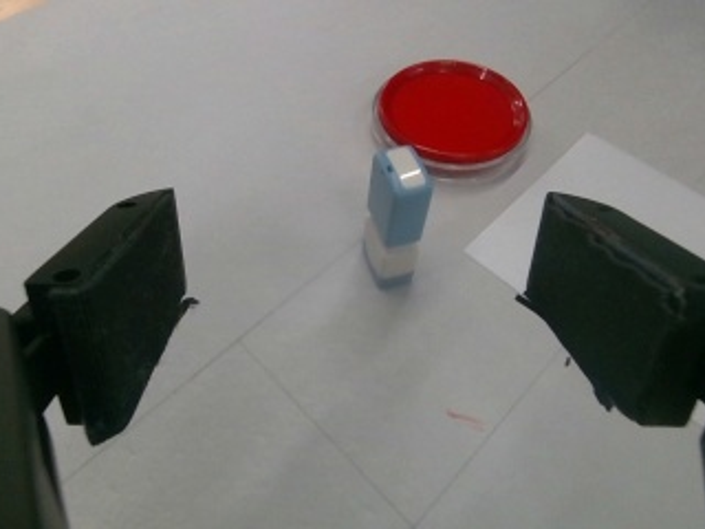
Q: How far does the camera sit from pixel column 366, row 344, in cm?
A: 19.0cm
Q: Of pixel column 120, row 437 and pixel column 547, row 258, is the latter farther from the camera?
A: nope
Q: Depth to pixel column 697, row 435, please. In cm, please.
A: 17.6cm
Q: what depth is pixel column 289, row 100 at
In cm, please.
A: 26.7cm
